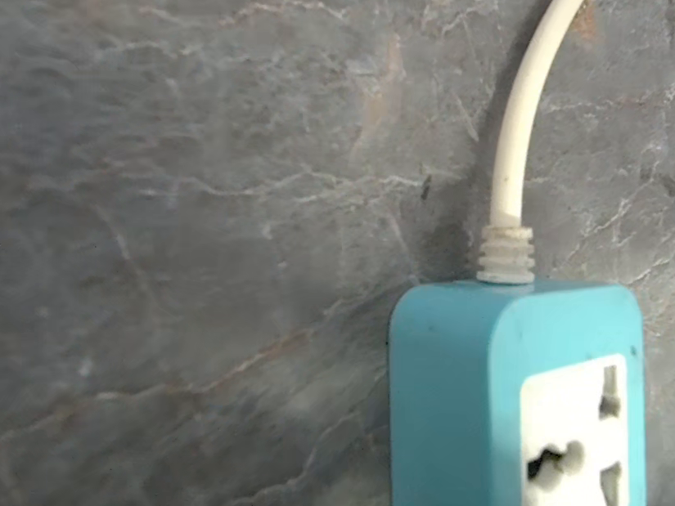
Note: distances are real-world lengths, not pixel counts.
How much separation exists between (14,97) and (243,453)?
0.208 ft

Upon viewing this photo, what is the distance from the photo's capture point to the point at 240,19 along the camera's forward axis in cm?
10.4

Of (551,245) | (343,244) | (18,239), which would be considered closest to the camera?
(18,239)

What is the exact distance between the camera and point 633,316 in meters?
0.112

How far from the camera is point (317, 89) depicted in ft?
0.364

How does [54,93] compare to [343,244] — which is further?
[343,244]

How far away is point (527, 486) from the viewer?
3.81 inches

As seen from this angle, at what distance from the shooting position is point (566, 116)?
0.481 ft

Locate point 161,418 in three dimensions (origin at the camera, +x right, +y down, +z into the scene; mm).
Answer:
(-27, 25, 99)

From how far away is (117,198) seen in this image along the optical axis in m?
0.095

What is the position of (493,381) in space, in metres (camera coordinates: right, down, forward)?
(0.028, 0.021, 0.093)

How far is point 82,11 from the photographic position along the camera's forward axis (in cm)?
9.3

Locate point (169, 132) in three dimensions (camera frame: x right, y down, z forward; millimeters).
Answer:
(-26, -19, 99)

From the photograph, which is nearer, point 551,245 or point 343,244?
point 343,244

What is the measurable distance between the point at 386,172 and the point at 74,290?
0.060m

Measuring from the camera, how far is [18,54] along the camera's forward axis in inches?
3.52

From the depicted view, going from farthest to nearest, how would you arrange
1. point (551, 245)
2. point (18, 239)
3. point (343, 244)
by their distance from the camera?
point (551, 245) > point (343, 244) > point (18, 239)

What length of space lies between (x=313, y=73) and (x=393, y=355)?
5.6 cm

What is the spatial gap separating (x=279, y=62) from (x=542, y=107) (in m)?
0.075

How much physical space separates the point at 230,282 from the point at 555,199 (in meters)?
0.090

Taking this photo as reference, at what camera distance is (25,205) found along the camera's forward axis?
9.0cm

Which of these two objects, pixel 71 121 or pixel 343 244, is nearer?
pixel 71 121
